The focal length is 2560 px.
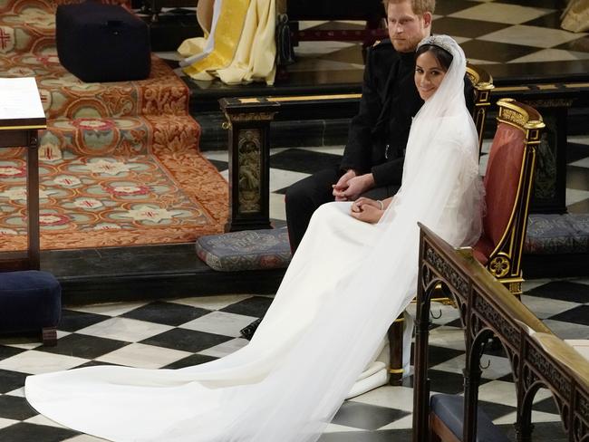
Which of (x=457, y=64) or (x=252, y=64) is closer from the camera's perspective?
(x=457, y=64)

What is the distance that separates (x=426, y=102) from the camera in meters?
10.3

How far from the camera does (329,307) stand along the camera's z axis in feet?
32.9

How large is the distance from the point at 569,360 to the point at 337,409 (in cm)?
372

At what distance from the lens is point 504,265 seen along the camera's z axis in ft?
35.5

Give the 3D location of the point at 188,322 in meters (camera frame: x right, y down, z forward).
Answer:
(-0.49, 0.47, 11.84)

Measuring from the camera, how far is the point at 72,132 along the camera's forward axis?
646 inches

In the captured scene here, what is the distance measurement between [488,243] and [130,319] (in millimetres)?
1938

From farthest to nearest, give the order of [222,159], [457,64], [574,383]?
[222,159] → [457,64] → [574,383]

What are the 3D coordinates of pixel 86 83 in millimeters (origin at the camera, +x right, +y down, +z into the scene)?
(-1419, -936, 17471)

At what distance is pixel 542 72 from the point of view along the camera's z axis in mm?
18648

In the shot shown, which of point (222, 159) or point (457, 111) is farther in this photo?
point (222, 159)

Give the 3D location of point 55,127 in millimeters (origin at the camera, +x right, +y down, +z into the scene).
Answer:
(-1541, -605, 16529)

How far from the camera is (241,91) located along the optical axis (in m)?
17.5

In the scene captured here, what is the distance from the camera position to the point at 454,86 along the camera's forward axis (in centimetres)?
1023

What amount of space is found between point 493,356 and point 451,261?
376cm

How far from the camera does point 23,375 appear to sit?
1051 centimetres

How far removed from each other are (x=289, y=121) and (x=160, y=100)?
0.90 m

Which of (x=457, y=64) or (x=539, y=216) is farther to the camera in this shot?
(x=539, y=216)

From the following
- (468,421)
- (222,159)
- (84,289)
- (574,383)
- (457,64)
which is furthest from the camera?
(222,159)

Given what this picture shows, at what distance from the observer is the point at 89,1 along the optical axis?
1860 cm

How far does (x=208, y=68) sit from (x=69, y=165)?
2370mm

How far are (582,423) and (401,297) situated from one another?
14.0ft
